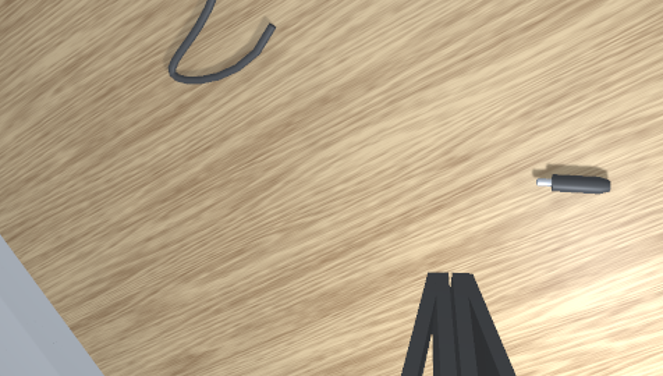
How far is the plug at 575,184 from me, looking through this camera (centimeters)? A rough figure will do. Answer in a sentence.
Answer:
The camera is separated from the plug at 575,184 by 36cm.
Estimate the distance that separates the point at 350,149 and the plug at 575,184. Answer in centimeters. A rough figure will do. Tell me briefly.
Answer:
Straight-line distance, the point at 350,149 to the plug at 575,184: 17cm.
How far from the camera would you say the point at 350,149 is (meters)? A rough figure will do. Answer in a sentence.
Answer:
The point at 350,149 is at a depth of 0.42m.
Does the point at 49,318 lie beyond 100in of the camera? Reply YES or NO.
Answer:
NO
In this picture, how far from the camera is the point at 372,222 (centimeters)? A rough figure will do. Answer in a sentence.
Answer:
The point at 372,222 is at a depth of 44cm.
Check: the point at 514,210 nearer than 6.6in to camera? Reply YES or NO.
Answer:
NO
